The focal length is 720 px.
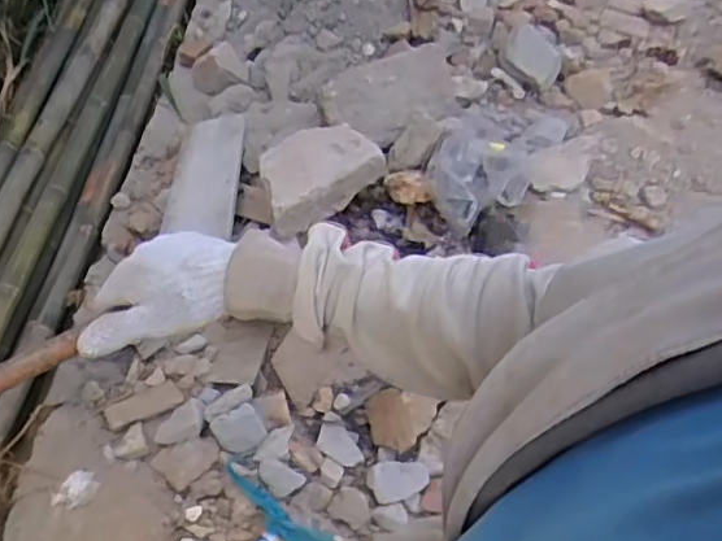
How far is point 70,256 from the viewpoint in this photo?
1.94 m

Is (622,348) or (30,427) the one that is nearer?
(622,348)

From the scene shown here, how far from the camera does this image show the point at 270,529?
1419 millimetres

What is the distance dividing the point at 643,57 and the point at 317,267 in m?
2.12

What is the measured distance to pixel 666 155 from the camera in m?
2.10

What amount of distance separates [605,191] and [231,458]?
117.5 cm

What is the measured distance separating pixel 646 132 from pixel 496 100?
42.0 centimetres

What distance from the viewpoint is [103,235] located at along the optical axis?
1866mm

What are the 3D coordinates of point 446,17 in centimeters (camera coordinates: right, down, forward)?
(21.4, -66.8, 209.6)

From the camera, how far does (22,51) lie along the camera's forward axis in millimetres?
2199

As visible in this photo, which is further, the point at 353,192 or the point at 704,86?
the point at 704,86

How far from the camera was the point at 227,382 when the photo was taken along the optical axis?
1.57m

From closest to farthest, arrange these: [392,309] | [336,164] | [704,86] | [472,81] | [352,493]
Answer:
[392,309]
[352,493]
[336,164]
[472,81]
[704,86]

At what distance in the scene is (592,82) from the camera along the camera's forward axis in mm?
2219

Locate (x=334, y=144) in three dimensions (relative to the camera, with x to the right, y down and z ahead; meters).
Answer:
(-0.065, -0.271, 1.641)

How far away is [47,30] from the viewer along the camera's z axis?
2231mm

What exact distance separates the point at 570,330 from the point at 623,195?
1.77 meters

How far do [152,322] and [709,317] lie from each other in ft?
1.26

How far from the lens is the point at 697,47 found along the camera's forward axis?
2406 mm

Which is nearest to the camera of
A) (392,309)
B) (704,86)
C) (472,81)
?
(392,309)

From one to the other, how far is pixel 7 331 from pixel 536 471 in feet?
6.03

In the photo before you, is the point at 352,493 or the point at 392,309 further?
the point at 352,493

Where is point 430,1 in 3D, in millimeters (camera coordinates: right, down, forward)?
(170, -699, 2062)
